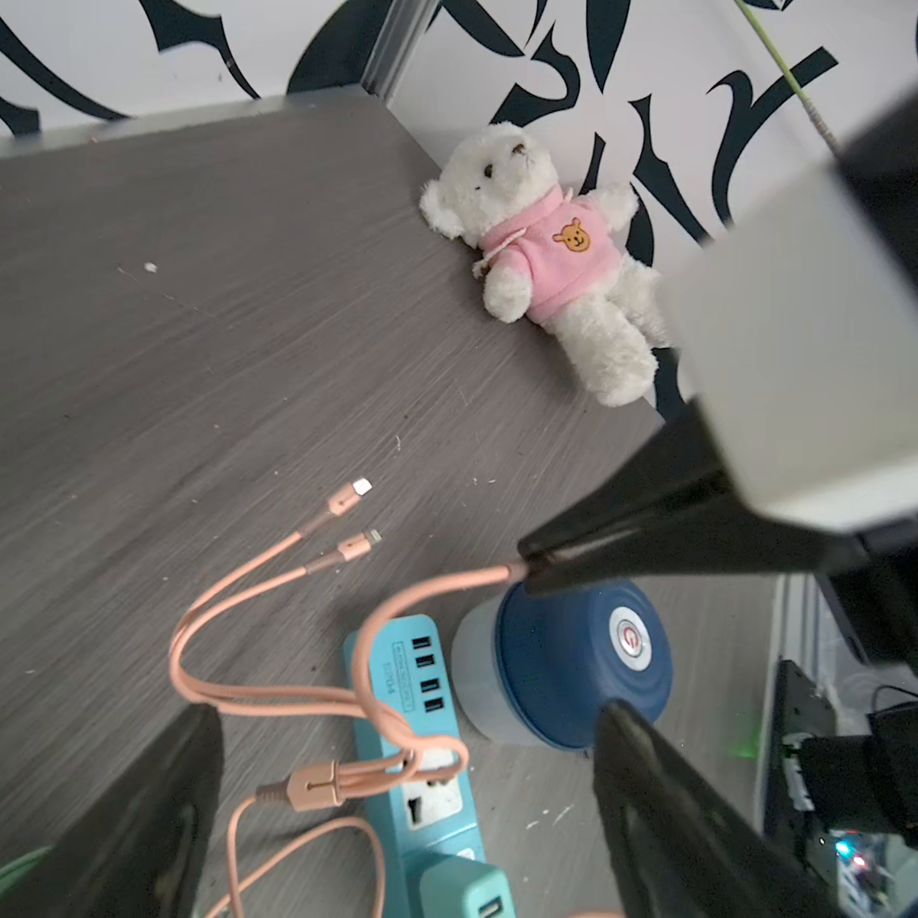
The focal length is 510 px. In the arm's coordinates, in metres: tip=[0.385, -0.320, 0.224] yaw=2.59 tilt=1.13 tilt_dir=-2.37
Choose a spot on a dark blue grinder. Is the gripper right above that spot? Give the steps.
Dark blue grinder: at (581, 660)
Spot straight below the gripper: (201, 782)
Offset right in the picture ≈ 0.150 m
Offset up in the picture ≈ 0.046 m
Picture right, in the arm's axes = (cos(yaw), sin(yaw)) = (cos(2.59), sin(2.59)) = (-0.852, 0.524)
Picture up, in the arm's axes = (-sin(yaw), cos(yaw)) = (-0.524, -0.852)
Move = offset right × picture right + offset up × picture up = 0.150 × (-0.852, 0.524) + 0.046 × (-0.524, -0.852) = (-0.152, 0.039) m
Target = tip + move = (0.385, -0.320) + (-0.152, 0.039) = (0.233, -0.281) m
Distance to move = √((-0.152)² + 0.039²) = 0.157 m
Lined up (within 0.02 m)? 0.157 ≥ 0.02, so no
